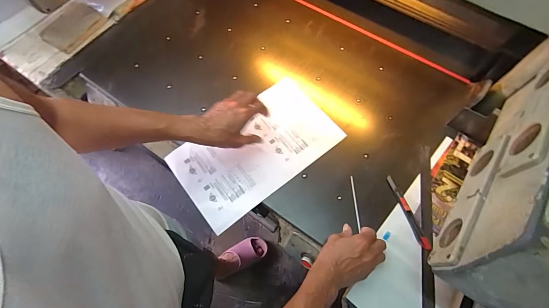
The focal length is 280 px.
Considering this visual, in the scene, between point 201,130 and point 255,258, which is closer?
point 201,130

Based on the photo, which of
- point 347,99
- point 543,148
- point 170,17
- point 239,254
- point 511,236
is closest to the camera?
point 511,236

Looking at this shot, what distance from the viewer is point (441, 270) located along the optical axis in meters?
0.401

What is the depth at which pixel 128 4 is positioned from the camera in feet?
2.662

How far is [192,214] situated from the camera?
1474 millimetres

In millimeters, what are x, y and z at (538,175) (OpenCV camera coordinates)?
(307, 25, 325)

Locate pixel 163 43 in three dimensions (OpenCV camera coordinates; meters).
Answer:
(-0.306, -0.303, 0.779)

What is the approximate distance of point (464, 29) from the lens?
0.632m

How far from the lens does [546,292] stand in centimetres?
30.5

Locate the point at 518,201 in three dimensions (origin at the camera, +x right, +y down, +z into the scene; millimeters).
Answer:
(290, 57, 332)

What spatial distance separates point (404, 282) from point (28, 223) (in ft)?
1.866

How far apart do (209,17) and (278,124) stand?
1.359 feet

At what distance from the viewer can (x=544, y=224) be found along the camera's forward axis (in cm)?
29.4

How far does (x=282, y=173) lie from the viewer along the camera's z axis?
0.606 metres

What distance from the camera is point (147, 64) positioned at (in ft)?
2.475

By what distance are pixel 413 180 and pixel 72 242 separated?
0.599m

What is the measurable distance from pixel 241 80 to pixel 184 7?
0.302m

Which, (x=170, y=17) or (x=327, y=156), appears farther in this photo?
(x=170, y=17)

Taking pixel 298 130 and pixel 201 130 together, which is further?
pixel 298 130

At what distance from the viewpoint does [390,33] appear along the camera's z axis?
77.2cm

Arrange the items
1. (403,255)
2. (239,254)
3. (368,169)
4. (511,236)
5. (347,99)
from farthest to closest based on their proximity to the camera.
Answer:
(239,254) > (347,99) > (368,169) > (403,255) > (511,236)

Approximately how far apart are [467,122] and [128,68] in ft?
2.791

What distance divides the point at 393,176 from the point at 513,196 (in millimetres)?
261
